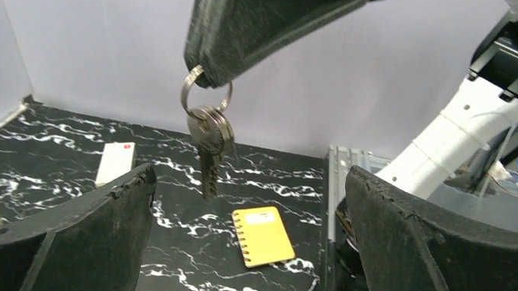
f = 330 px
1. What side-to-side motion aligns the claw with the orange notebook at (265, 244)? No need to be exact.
right by 2 centimetres
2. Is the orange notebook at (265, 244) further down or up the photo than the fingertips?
down
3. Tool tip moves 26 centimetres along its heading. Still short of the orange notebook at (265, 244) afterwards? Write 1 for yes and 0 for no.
0
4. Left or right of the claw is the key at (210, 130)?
left
